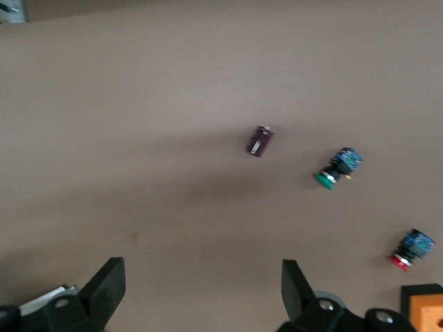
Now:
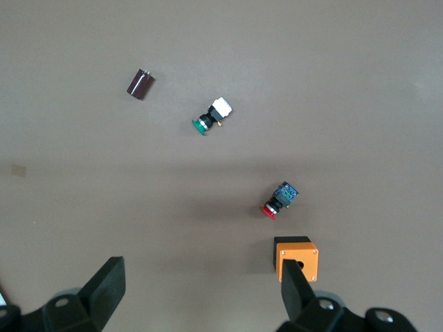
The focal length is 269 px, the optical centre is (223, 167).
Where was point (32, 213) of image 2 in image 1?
[145, 278]
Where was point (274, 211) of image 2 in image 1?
[406, 262]
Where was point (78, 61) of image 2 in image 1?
[190, 121]
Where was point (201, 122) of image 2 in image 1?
[329, 176]
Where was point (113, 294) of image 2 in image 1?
on the gripper
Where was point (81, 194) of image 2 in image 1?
[196, 256]
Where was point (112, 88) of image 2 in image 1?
[227, 146]
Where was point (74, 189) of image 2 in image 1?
[188, 252]
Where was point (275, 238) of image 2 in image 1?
[404, 288]
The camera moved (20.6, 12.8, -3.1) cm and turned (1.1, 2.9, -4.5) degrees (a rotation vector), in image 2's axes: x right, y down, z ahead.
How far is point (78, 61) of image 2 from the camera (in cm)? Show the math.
In image 1: (190, 121)
Lens distortion: small
With the camera's turn undone = (190, 121) rotated by (-1.1, -2.9, 4.5) degrees = (180, 123)
Disparity in x = 180 - 78 = 102 px
Pixels from centre = 180 - 223 = -43 px
Depth = (focal length * move right - pixels from centre * move ahead) / disparity = (269 * 20.6 - (-43) * (-3.1)) / 102 = (5541.4 - 133.3) / 102 = 5408.1 / 102 = 53.0 cm
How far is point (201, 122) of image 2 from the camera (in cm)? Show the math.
In image 1: (329, 176)
Lens distortion: small
With the camera's turn undone = (329, 176) rotated by (-1.1, -2.9, 4.5) degrees = (312, 189)
Disparity in x = 312 - 201 = 111 px
Pixels from centre = 312 - 223 = 89 px
Depth = (focal length * move right - pixels from centre * move ahead) / disparity = (269 * 20.6 - 89 * (-3.1)) / 111 = (5541.4 - (-275.9)) / 111 = 5817.3 / 111 = 52.4 cm
